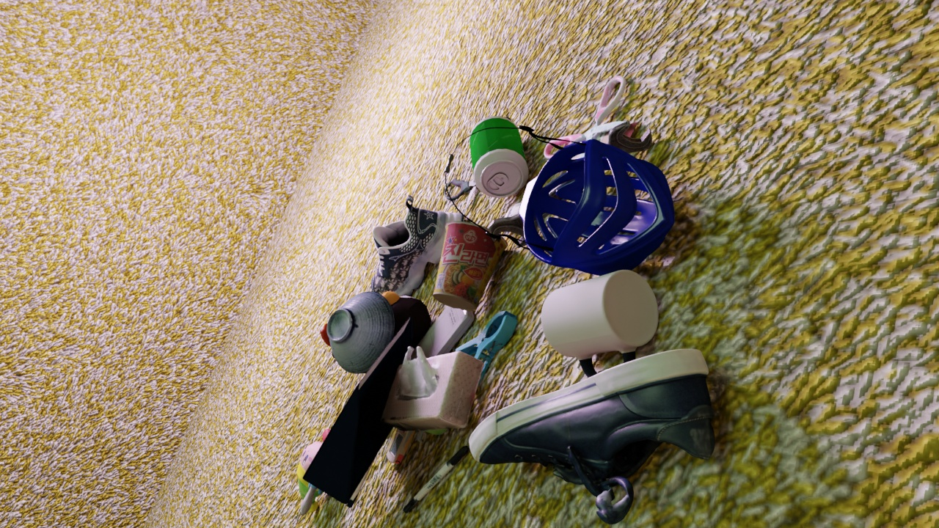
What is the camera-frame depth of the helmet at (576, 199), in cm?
74.8
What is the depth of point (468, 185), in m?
1.25
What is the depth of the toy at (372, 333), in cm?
116.0
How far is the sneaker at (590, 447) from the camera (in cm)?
64.5
